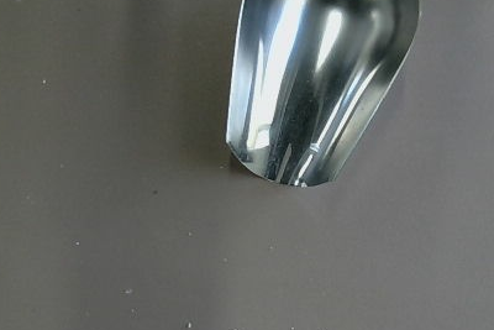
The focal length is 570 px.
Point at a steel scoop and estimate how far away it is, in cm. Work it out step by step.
Location: (331, 4)
Endpoints: (239, 24), (404, 57)
Size in the image = √((404 - 239)² + (57 - 24)²) = 168 px
Physical size ≈ 9.2 cm
Depth = focal length × physical size / size in the image = 570 × 9.2 / 168 = 31.2 cm
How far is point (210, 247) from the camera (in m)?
0.35
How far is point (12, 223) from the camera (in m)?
0.35
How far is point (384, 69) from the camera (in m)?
0.32
